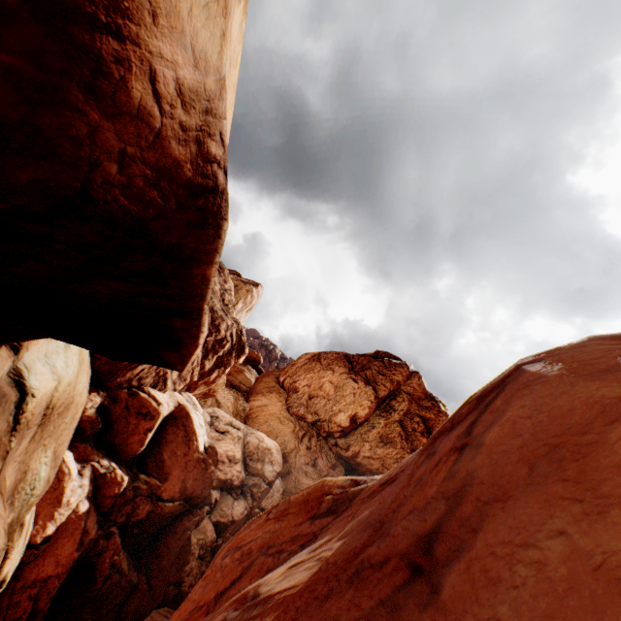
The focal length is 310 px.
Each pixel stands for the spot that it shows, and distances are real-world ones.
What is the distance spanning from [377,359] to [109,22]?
41.3m

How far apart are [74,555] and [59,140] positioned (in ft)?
56.3

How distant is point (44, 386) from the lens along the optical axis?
3486 mm

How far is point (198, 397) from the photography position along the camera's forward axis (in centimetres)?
2895

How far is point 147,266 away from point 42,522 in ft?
52.2

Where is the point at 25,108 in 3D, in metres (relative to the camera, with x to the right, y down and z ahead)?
(-0.83, -0.59, 0.91)

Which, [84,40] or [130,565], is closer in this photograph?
[84,40]

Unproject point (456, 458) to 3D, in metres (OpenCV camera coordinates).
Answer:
(1.66, 1.68, 3.53)

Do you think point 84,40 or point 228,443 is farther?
point 228,443

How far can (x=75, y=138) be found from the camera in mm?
1028

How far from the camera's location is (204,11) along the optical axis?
1.15m

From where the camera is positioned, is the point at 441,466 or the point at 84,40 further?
the point at 441,466

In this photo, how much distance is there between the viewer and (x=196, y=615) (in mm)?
6234

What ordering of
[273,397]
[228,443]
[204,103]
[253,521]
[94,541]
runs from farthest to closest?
[273,397], [228,443], [94,541], [253,521], [204,103]

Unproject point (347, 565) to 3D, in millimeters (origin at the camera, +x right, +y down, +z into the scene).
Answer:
(394, 2688, 3277)

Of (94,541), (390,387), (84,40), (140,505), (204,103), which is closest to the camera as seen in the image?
(84,40)

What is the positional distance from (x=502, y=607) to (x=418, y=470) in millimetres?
2918

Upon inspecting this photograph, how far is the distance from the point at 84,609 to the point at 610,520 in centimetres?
2082

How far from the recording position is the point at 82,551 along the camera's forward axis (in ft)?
41.5

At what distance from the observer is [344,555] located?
3.72 m

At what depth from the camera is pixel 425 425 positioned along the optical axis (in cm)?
3372

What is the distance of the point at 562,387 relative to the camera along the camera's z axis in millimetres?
2812

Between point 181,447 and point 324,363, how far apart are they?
25.1 metres
